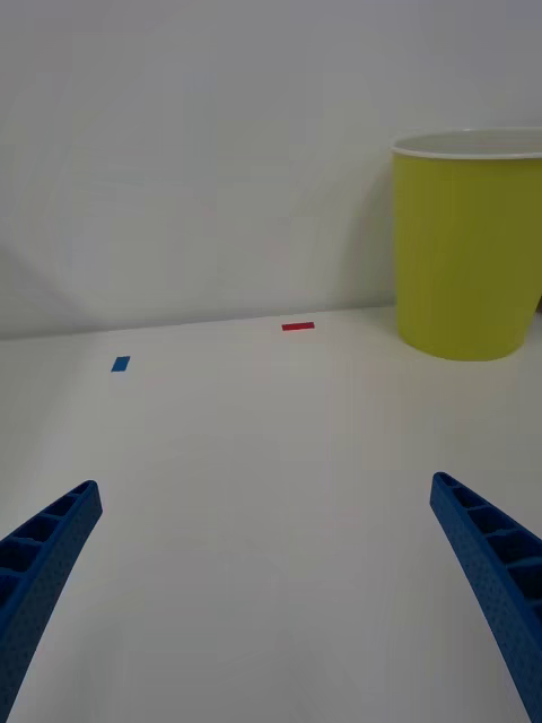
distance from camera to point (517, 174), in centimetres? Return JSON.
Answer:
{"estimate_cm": 39.6}
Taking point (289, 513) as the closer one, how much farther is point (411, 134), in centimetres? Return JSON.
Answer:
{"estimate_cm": 18.5}
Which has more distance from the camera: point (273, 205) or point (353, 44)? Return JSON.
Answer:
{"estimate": "point (273, 205)"}
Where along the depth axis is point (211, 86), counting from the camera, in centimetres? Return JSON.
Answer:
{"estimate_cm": 51.6}
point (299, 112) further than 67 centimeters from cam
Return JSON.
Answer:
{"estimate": false}
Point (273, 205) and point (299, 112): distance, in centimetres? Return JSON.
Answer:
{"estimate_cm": 11.3}
